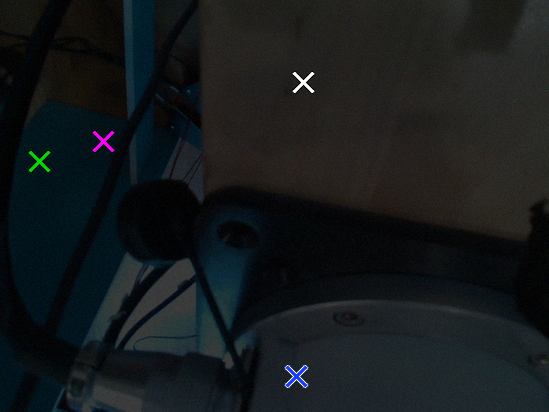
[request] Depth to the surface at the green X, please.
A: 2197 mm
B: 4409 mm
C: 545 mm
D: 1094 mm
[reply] D
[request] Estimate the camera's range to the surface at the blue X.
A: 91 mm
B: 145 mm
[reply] B
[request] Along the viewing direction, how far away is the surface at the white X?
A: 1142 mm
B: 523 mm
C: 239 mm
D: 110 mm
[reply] D
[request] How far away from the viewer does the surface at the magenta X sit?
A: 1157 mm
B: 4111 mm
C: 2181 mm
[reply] A
